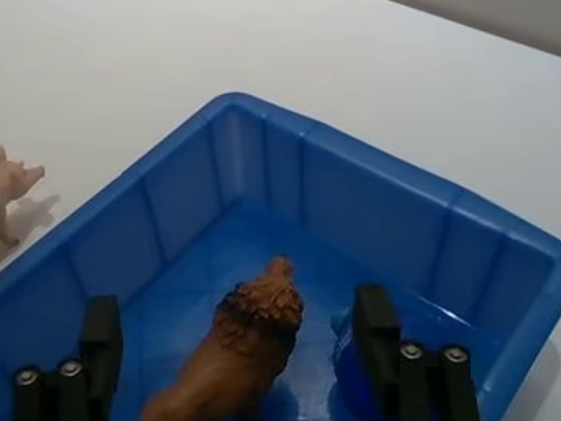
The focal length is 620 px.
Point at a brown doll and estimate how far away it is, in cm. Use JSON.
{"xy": [229, 362], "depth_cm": 23.1}
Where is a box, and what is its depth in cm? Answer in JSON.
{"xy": [161, 225], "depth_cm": 30.6}
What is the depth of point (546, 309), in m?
0.215
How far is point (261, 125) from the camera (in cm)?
30.4
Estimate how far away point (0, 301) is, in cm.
24.3
